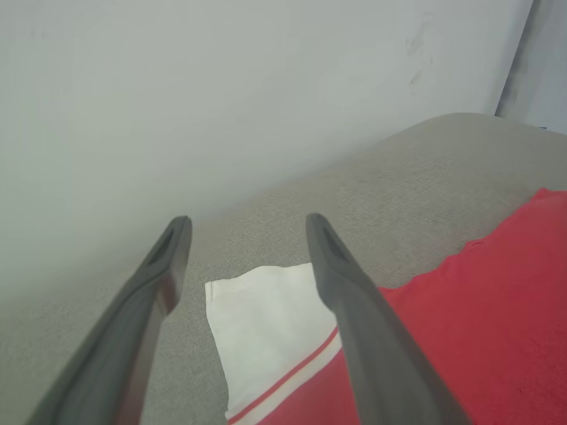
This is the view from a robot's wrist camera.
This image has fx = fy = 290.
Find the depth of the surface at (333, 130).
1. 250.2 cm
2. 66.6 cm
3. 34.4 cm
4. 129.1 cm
2
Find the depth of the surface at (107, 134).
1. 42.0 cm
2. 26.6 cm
1
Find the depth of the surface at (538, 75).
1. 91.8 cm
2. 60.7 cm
1
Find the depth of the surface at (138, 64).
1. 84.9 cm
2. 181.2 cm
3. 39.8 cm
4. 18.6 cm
3
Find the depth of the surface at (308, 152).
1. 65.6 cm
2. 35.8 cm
1
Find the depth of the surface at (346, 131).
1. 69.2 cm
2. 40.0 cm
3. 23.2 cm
1
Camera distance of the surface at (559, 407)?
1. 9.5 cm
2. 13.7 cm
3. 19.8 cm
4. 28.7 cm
3
